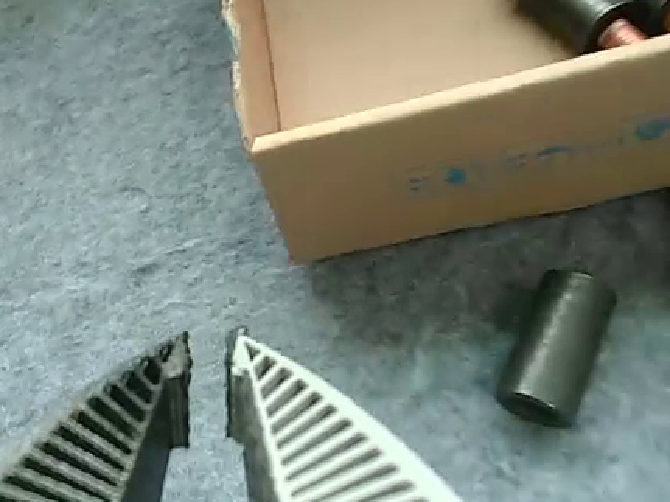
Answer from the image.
**Question:** How far back from the lens is the box? No need to be exact.
**Answer:** 7 in from the camera.

**Question:** What distance separates the loose sleeve from the camera? No need to be exact.
**Answer:** The camera is 6 in from the loose sleeve.

